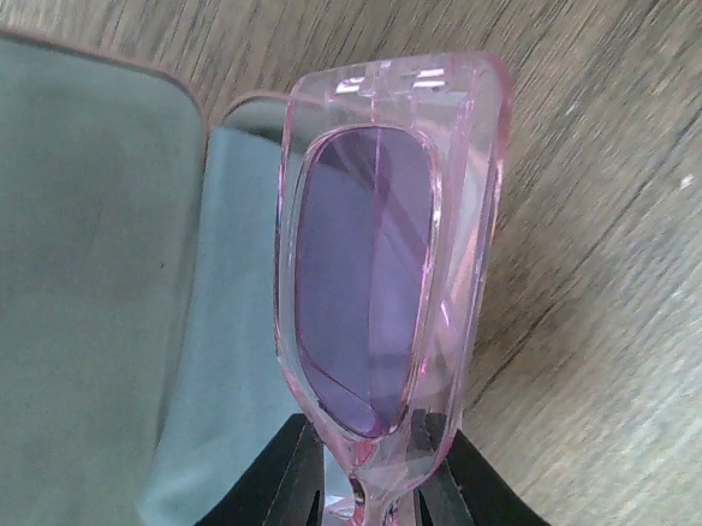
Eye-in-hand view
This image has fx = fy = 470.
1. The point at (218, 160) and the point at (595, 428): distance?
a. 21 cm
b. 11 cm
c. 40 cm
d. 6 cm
b
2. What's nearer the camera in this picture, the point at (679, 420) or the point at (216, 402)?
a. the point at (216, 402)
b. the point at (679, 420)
b
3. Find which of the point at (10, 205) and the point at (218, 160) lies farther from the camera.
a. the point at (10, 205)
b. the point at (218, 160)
b
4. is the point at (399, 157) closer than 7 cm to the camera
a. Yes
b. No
b
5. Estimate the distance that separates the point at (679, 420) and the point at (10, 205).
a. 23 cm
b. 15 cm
b
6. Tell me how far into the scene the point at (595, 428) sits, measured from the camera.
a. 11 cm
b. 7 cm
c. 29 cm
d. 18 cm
a
